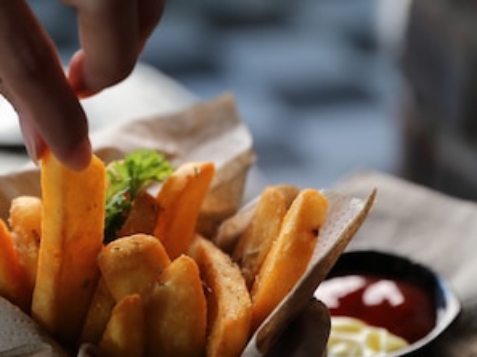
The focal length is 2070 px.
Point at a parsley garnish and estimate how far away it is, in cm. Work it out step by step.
Location: (130, 185)
Edge pixels: (105, 240), (151, 150)
Span in the image = sqrt((151 - 105)^2 + (240 - 150)^2) = 101 px
Actual span: about 3.8 cm
Depth = focal length * actual span / span in the image = 2070 * 3.8 / 101 = 77.9 cm
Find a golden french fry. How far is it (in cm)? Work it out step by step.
Location: (68, 245)
Edge pixels: (60, 340), (93, 155)
Span in the image = sqrt((93 - 60)^2 + (340 - 155)^2) = 188 px
Actual span: about 6.6 cm
Depth = focal length * actual span / span in the image = 2070 * 6.6 / 188 = 72.7 cm
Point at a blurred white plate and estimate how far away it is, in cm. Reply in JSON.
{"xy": [98, 108], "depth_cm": 130.9}
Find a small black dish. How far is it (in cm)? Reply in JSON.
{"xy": [399, 274], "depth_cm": 84.7}
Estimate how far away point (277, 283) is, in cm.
72.8
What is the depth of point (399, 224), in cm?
89.3
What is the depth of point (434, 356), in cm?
80.0
